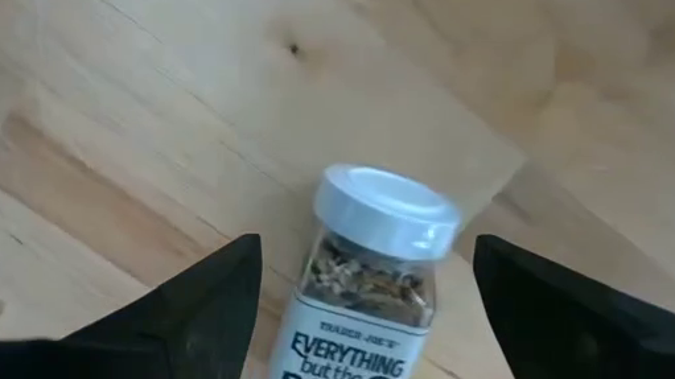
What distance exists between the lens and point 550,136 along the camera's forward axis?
0.157 metres

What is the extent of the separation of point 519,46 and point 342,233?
90mm

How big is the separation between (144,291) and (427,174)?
12.3 cm

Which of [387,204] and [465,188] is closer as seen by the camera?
[387,204]

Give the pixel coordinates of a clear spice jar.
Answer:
[375, 275]

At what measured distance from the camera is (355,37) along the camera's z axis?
0.147 m

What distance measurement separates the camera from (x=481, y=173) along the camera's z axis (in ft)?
0.529

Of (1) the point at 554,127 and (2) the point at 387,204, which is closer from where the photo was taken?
(2) the point at 387,204

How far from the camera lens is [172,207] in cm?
16.5

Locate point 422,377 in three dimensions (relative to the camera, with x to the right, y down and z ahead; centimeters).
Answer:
(3.6, 8.1, 18.7)

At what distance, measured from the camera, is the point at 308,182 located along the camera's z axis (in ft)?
0.532

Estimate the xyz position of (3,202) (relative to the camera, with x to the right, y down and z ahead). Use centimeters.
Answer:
(-13.2, 0.5, 16.4)

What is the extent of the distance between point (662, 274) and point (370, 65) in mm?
143

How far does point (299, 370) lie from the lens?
13.0cm

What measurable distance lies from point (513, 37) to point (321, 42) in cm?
6.6

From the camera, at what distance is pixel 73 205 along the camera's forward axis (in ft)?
0.540

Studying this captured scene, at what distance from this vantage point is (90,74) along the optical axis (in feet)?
0.493

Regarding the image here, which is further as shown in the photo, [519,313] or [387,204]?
[387,204]
